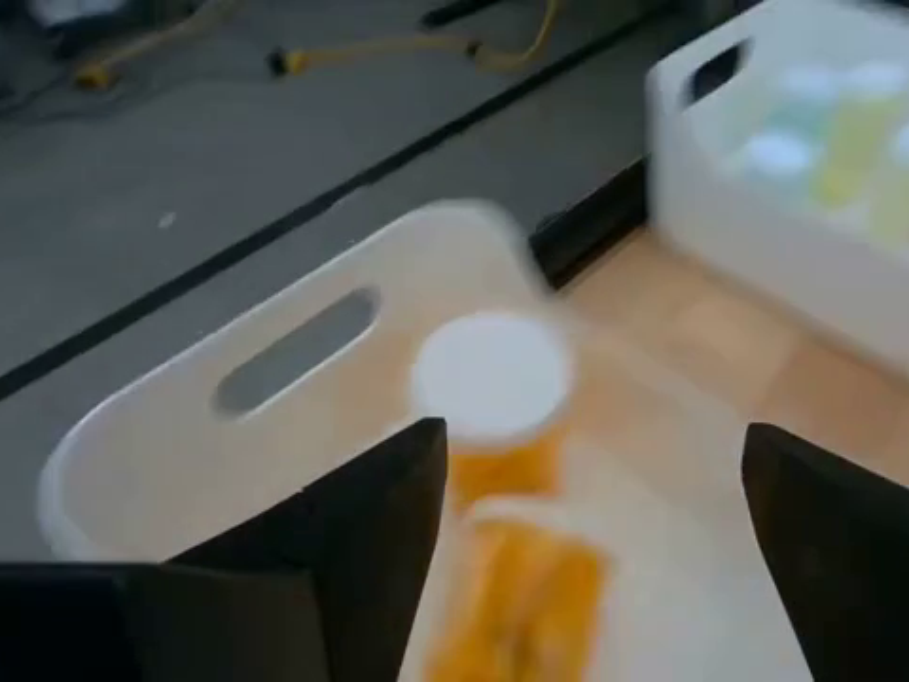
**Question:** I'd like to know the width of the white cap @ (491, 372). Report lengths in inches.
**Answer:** 1.8 inches.

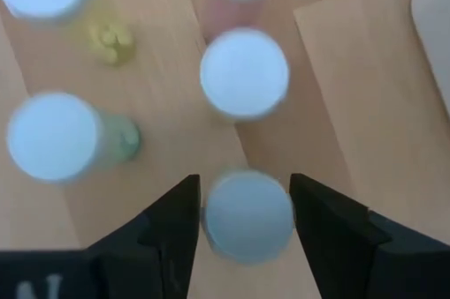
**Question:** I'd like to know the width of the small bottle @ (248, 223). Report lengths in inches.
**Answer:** 1.0 inches.

